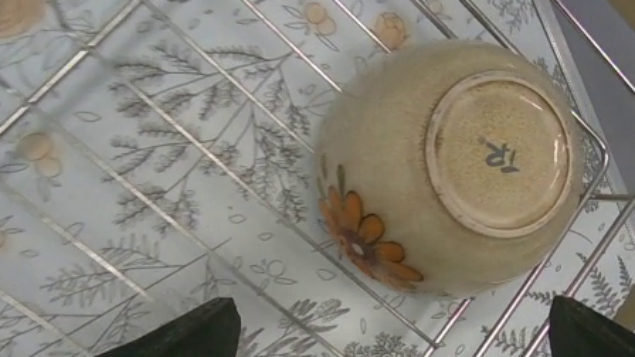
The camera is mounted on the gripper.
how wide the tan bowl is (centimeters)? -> 10.1 centimetres
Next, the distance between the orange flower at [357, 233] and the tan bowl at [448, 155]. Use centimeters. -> 4.5 centimetres
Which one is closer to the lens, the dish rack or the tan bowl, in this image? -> the tan bowl
